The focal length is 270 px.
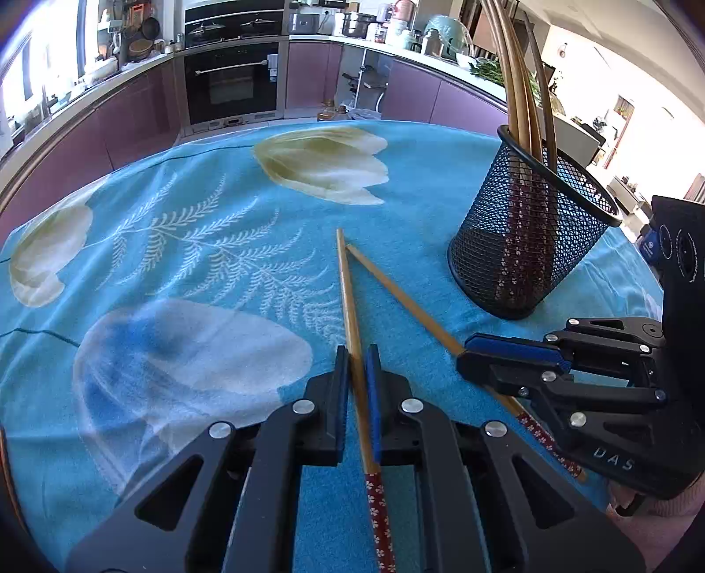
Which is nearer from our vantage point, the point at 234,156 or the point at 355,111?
the point at 234,156

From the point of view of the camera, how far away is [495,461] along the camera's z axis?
0.052 meters

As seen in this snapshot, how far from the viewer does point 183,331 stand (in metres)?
0.122

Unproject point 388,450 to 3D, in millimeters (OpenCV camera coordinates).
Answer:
(9, 46, 65)

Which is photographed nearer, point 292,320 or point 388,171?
point 292,320

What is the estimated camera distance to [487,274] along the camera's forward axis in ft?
0.501

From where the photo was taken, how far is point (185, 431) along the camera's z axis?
0.093m

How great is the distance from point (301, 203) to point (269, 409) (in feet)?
0.470

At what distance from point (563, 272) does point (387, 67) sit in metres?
1.523

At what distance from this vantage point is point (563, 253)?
0.121 m

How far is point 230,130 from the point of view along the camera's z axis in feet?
5.884

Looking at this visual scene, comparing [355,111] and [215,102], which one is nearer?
[355,111]

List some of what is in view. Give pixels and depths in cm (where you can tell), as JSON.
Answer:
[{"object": "oven", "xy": [231, 83], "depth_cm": 153.9}, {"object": "black mesh cup", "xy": [529, 228]}, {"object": "blue flowered tablecloth", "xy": [198, 228], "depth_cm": 16.3}]

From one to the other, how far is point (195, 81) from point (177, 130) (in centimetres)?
43.2

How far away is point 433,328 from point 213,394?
0.121 metres

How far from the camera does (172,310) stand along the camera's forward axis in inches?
4.97

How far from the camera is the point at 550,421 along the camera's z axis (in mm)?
76

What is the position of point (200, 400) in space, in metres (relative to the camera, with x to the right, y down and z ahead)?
(-0.073, 0.054, 0.104)
